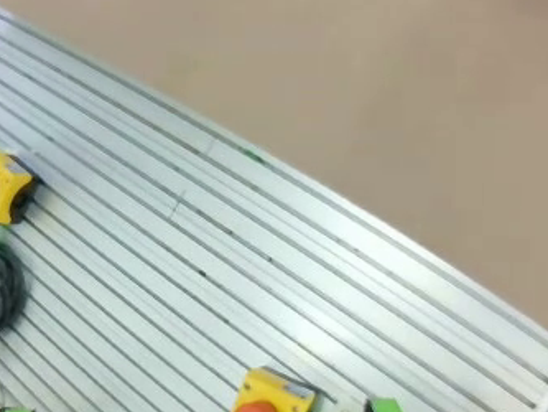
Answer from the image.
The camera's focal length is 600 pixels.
Which object has the greater depth, pixel (255,304) or pixel (359,116)? pixel (255,304)
Out of pixel (540,302) and pixel (257,267), which is closer in? pixel (540,302)
Please tell me the depth of pixel (316,210) as seen from the camera. I need it in millimeters. 662 millimeters
depth from camera for pixel (404,404)
I need it in millimeters. 607 millimeters
depth from camera for pixel (326,251)
I need it in millimeters. 654 millimeters
In three-dimensional space, how far apart are pixel (326,251) and pixel (257,267), in millimeters? 84 millimeters
